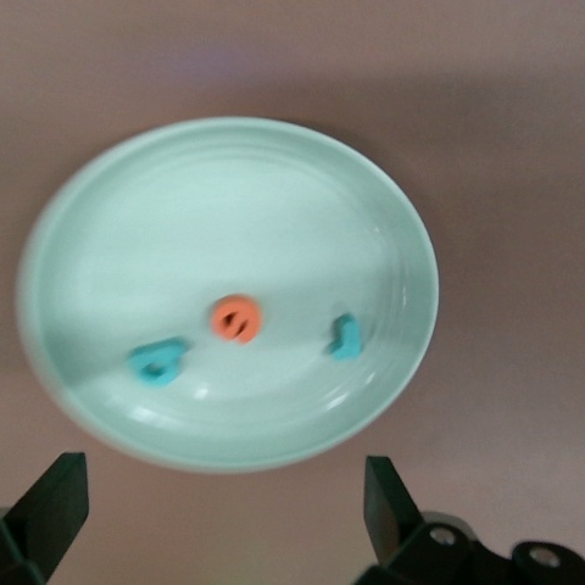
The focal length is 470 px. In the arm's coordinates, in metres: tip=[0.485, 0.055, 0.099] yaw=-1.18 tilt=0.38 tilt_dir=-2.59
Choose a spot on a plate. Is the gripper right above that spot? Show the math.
Plate: pixel (211, 216)
Going straight down, the gripper lands at: (226, 321)
Error right in the picture ≈ -0.005 m
Error up in the picture ≈ 0.056 m
Picture right, in the arm's axes = (cos(yaw), sin(yaw)) = (cos(-1.18), sin(-1.18)) = (0.381, -0.925)
Picture up, in the arm's axes = (-sin(yaw), cos(yaw)) = (0.925, 0.381)
Move = error right × picture right + error up × picture up = -0.005 × (0.381, -0.925) + 0.056 × (0.925, 0.381) = (0.050, 0.026) m
Target = tip + move = (0.485, 0.055) + (0.050, 0.026) = (0.535, 0.081) m
Distance to move = √(0.050² + 0.026²) = 0.056 m
Lined up (within 0.02 m)? 0.056 ≥ 0.02, so no
